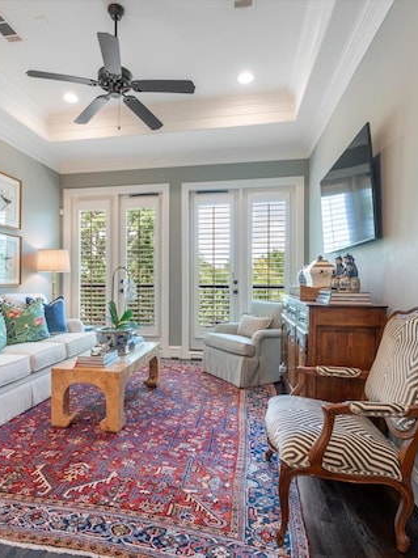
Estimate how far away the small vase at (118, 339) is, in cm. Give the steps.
Edges: (96, 342), (136, 342)
Actual size: about 36.4 cm
Apparent size = 136 - 96 = 40 px
Focal length: about 340 px
Depth = focal length * actual size / apparent size = 340 * 36.4 / 40 = 309.4 cm
